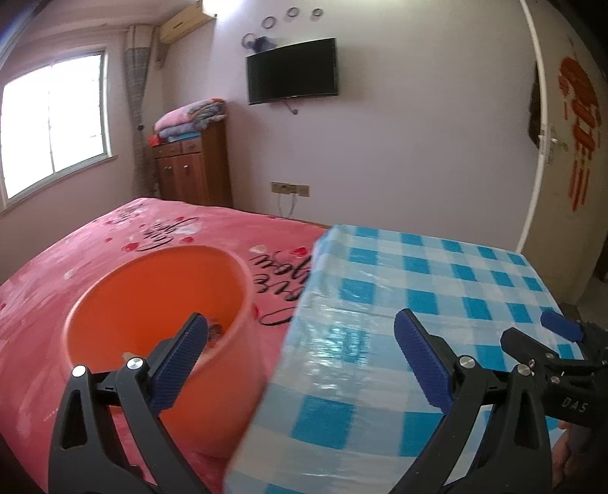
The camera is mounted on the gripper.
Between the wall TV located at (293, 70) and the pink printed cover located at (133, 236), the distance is 1.4m.
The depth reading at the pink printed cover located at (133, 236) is 0.8m.
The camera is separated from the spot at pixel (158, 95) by 1.9m.
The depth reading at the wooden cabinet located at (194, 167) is 1.8m.
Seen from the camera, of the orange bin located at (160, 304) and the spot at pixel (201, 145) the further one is the spot at pixel (201, 145).
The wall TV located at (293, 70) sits 1.2m from the camera.
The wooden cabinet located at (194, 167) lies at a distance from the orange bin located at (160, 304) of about 1.9m.
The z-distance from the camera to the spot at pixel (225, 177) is 2.0m.
